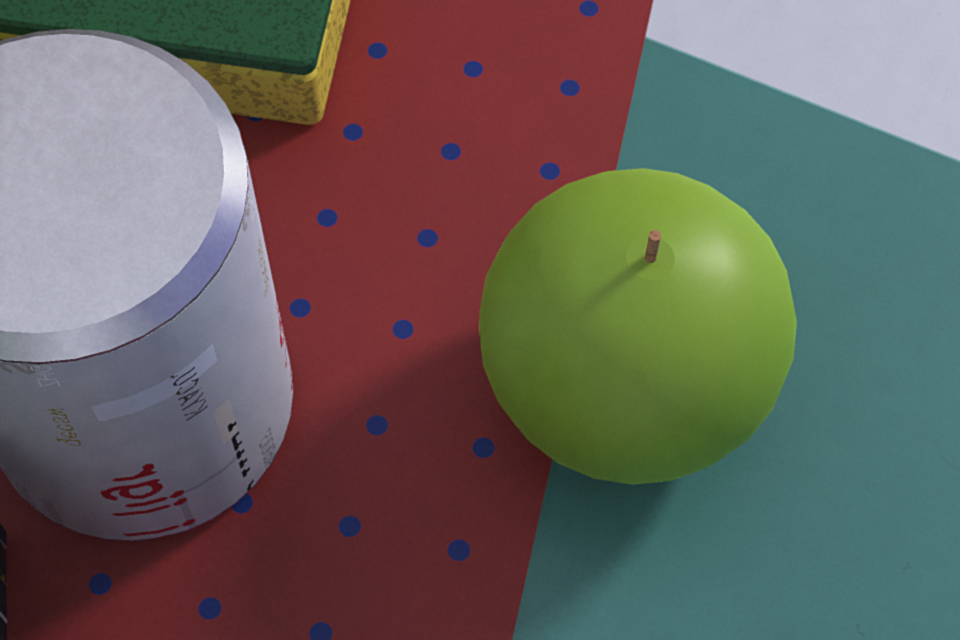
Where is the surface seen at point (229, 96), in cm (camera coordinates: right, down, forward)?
(-6.6, -5.9, 46.0)

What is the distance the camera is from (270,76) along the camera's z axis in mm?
449

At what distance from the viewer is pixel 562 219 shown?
38.7cm

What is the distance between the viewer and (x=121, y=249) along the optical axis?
0.328 m

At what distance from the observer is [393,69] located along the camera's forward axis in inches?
18.79

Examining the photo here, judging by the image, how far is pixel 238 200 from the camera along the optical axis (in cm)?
33.6

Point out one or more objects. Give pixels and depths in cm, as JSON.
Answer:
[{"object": "can", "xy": [130, 291], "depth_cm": 32.4}]

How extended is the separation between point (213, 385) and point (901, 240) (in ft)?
0.634

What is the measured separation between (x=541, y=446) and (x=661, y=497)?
0.140ft

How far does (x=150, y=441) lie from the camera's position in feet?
1.194

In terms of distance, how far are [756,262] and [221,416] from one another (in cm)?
12.1

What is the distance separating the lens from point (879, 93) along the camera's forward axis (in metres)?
1.583

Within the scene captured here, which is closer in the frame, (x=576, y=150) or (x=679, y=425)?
(x=679, y=425)

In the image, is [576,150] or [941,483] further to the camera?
[576,150]

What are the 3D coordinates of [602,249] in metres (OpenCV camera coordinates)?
(0.026, -0.015, 0.379)

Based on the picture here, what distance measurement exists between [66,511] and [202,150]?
10.7 centimetres

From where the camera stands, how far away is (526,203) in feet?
1.507

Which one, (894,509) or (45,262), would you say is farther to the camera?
(894,509)
